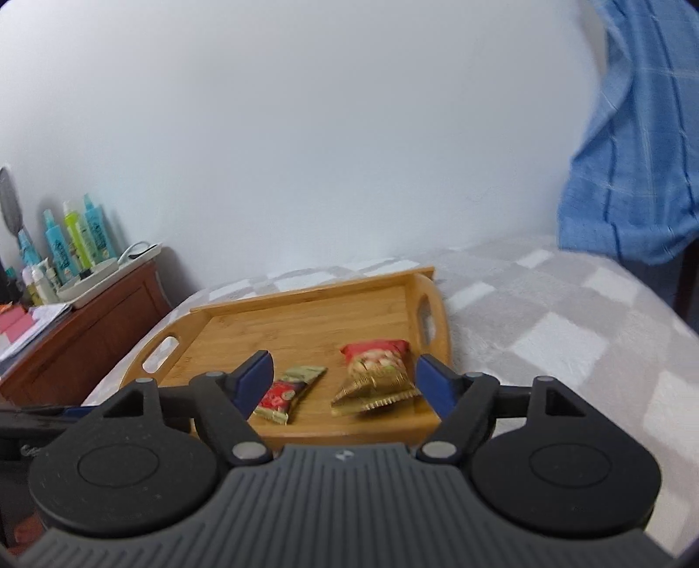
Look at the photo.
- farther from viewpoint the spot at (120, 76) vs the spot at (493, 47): spot at (120, 76)
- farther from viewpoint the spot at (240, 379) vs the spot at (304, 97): spot at (304, 97)
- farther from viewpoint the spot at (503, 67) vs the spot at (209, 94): spot at (209, 94)
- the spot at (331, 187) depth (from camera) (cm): 60.1
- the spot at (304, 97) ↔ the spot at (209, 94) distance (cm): 20.6
